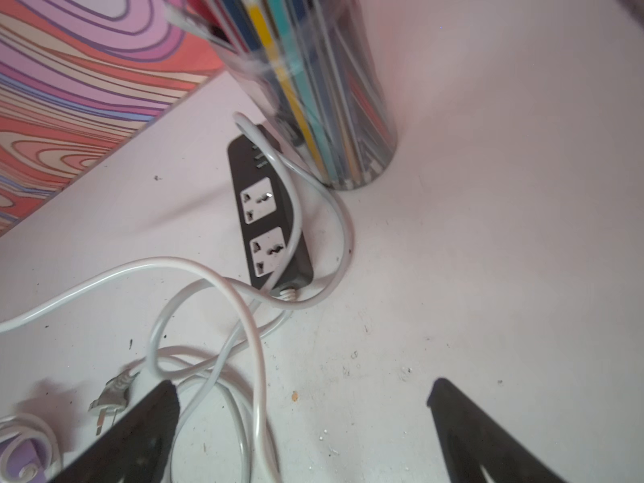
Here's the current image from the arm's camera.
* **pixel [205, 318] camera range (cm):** 28.6
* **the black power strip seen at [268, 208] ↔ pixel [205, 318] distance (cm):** 13.5
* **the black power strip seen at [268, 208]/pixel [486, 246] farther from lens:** black power strip seen at [268, 208]
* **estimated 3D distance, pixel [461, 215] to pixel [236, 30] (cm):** 19.0
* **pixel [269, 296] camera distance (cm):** 22.1
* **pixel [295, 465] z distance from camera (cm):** 22.2
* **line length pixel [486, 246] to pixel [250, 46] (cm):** 19.6
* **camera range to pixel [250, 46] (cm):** 12.4
